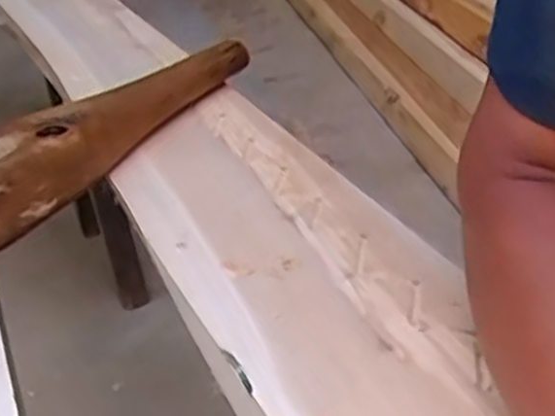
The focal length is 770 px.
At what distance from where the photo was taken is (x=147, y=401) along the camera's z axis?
113.3 centimetres

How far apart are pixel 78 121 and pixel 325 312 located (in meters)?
0.20

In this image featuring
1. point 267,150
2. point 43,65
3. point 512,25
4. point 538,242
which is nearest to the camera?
point 538,242

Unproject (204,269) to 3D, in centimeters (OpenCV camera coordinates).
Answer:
(-3.8, 3.2, 40.2)

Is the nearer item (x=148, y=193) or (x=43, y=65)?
(x=148, y=193)

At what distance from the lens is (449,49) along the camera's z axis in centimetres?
170.5

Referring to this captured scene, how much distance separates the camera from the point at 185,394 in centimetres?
114.1

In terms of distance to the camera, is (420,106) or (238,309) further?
(420,106)

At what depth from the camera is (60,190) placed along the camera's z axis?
0.44 m

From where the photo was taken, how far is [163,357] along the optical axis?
121.1 cm

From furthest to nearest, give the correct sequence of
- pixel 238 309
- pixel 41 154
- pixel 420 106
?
1. pixel 420 106
2. pixel 41 154
3. pixel 238 309

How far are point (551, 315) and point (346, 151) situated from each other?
1.54 meters

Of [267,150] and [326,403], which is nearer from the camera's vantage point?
[326,403]

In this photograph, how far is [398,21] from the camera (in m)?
1.96

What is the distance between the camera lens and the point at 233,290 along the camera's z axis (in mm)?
384

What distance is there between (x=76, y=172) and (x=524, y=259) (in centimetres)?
27.3

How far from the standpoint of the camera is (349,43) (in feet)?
7.50

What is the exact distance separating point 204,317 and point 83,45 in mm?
727

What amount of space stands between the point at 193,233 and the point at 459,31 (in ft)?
4.66

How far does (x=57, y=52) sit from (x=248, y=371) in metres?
0.74

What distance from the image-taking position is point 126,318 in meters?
1.29

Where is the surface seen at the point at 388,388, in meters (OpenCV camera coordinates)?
(0.047, 0.076, 0.326)

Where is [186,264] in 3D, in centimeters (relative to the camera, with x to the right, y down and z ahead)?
(-4.9, 3.0, 40.8)
